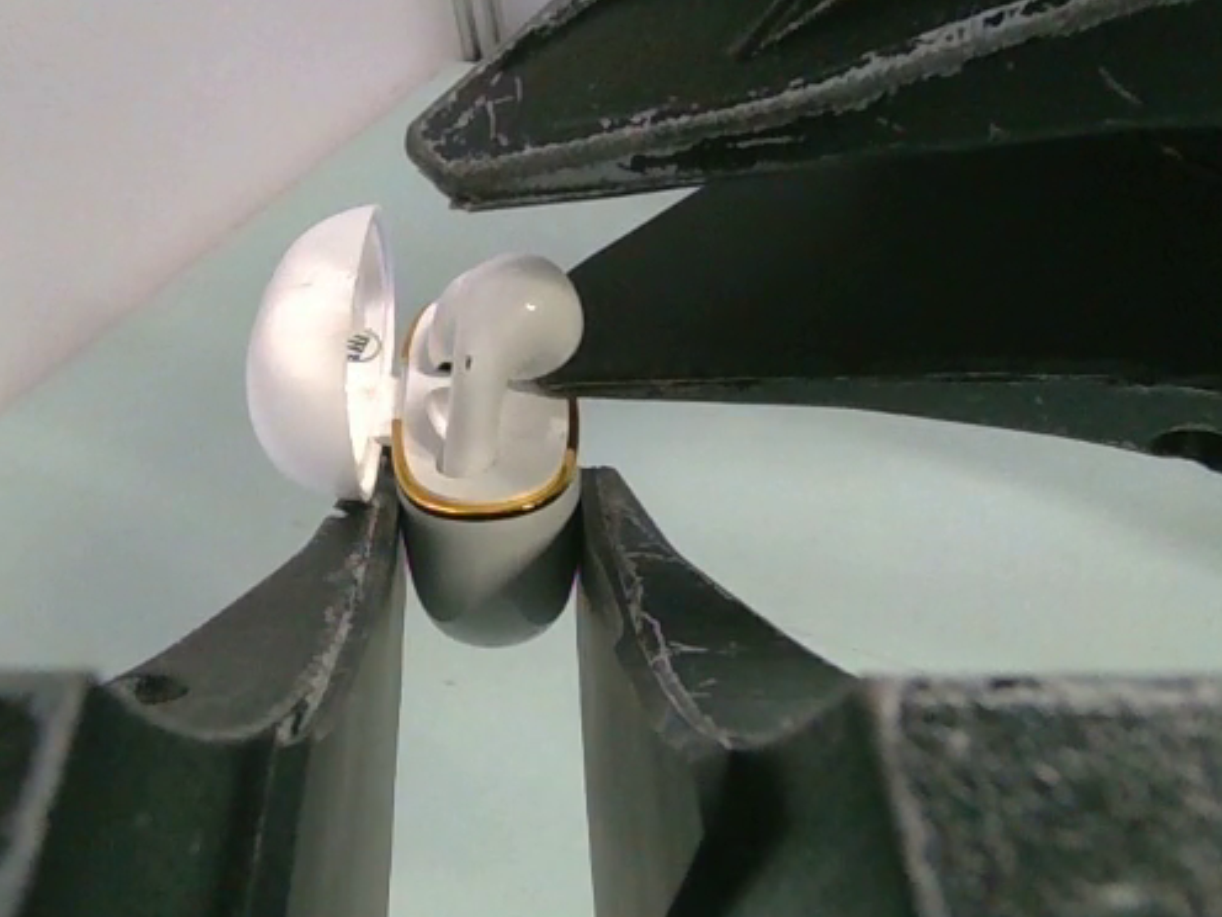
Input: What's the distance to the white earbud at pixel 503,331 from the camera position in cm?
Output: 12.7
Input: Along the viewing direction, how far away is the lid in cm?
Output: 12.4
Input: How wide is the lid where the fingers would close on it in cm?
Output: 1.8
